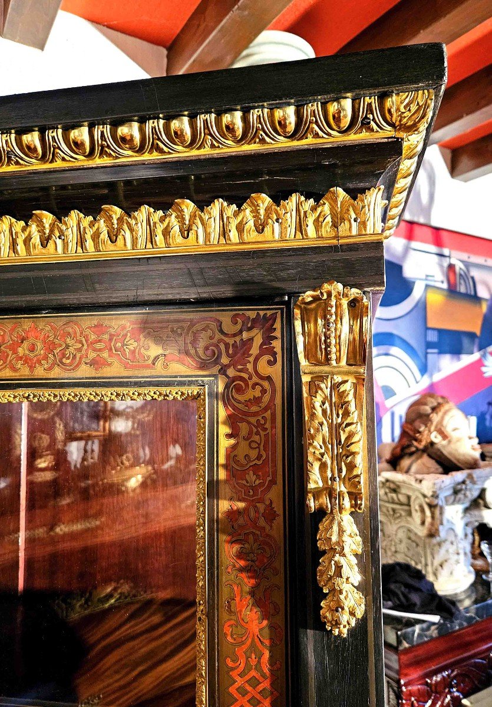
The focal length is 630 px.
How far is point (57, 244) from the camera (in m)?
0.633
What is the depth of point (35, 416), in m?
0.656
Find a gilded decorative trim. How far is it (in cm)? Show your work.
Position in the image: (333, 437)
Edge pixels: (331, 281), (342, 635)
Size in the image = √((342 − 331)² + (635 − 281)²) = 354 px
Real size ≈ 32.4 cm
Depth = focal length × real size ÷ size in the image = 630 × 32.4 ÷ 354 = 57.7 cm
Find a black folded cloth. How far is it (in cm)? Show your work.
Position in the image: (413, 592)
Edge pixels: (381, 575), (457, 615)
Size in the image = √((457 − 381)² + (615 − 575)²) = 86 px
Real size ≈ 19.4 cm
Depth = focal length × real size ÷ size in the image = 630 × 19.4 ÷ 86 = 142.1 cm
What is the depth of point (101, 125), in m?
0.562
